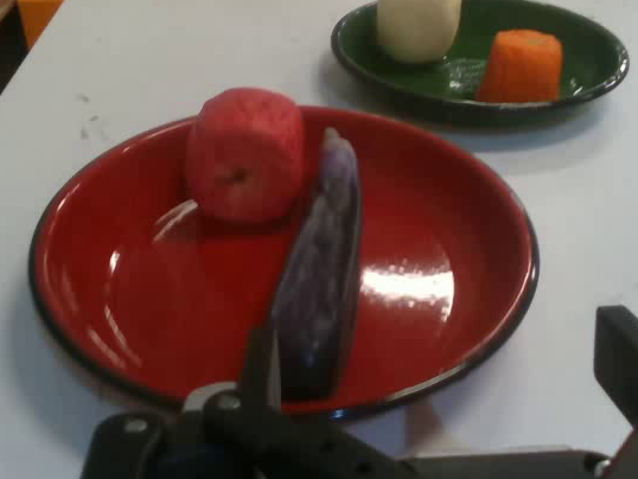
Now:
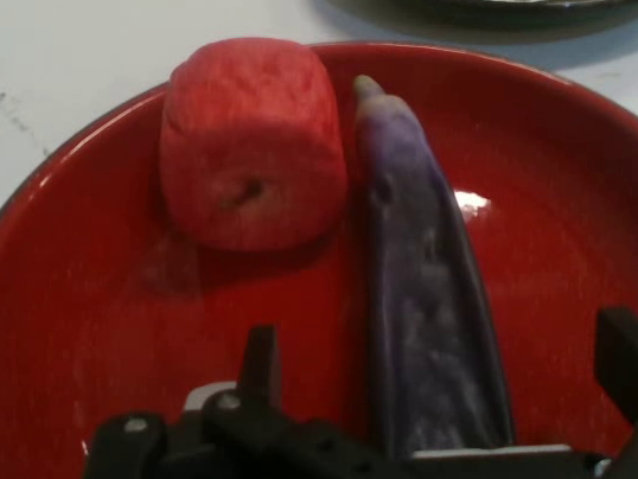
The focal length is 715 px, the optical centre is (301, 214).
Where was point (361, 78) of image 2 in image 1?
[328, 128]
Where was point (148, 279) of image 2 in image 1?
[166, 227]
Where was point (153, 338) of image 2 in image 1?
[162, 257]
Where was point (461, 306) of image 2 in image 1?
[344, 246]
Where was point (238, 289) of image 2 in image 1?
[221, 241]
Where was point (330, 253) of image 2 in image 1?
[285, 230]
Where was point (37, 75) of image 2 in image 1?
[121, 109]
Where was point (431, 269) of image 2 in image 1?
[333, 228]
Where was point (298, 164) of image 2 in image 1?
[269, 162]
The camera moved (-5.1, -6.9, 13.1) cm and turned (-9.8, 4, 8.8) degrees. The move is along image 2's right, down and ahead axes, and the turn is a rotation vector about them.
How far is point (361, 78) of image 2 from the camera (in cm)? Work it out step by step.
Same point in image 1: (328, 128)
Lens distortion: small
With the camera's turn undone = (328, 128) rotated by (9.8, -4, -8.8) degrees = (255, 1)
Shift in x = 255 − 361 = -106 px
Pixels from centre = 255 − 301 = -46 px
Depth = (focal length × move right − pixels from centre × move ahead) / shift = (715 × (-5.1) − (-46) × 13.1) / (-106) = (-3646.5 − (-602.6)) / (-106) = -3043.9 / (-106) = 28.7 cm
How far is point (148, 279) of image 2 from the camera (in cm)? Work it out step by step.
Same point in image 1: (166, 227)
Lens distortion: small
With the camera's turn undone = (166, 227) rotated by (9.8, -4, -8.8) degrees = (106, 129)
Shift in y = 129 − 279 = -150 px
Pixels from centre = 129 − 214 = -85 px
Depth = (focal length × move down − pixels from centre × move ahead) / shift = (715 × (-6.9) − (-85) × 13.1) / (-150) = (-4933.5 − (-1113.5)) / (-150) = -3820 / (-150) = 25.5 cm
